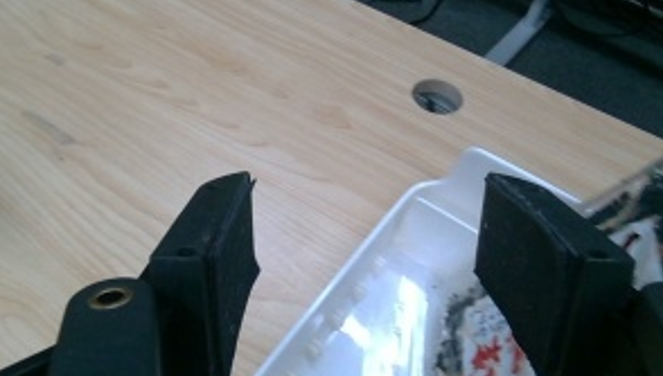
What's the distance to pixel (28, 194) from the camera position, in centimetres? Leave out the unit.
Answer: 37.0
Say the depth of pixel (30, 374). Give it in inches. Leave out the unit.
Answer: 2.5
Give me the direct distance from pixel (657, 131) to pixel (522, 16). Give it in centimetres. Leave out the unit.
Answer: 56.9
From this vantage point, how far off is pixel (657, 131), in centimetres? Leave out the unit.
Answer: 137.6
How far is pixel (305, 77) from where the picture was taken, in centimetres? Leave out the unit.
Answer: 47.4
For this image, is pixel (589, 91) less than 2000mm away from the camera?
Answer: yes
